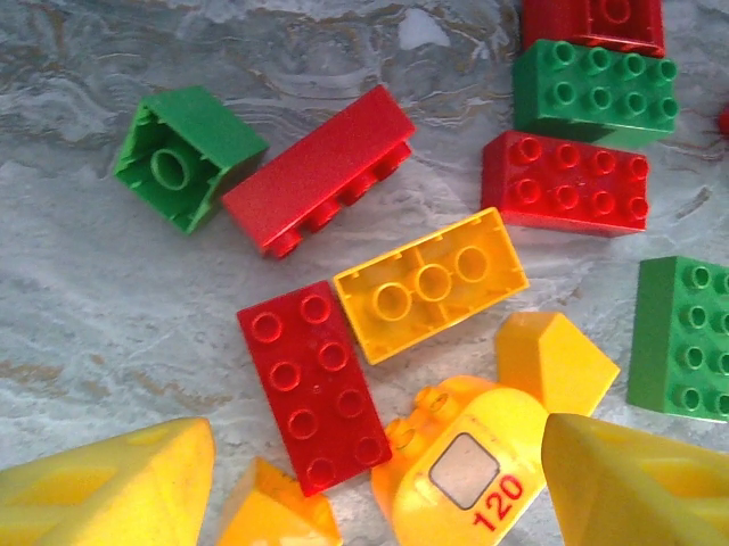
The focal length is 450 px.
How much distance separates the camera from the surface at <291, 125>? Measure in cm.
16.9
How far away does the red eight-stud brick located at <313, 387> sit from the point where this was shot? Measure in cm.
14.3
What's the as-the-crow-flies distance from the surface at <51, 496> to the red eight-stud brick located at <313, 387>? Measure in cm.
8.1
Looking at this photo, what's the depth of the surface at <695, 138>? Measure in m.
0.210
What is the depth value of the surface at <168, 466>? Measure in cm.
7.5
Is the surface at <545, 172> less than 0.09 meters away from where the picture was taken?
No
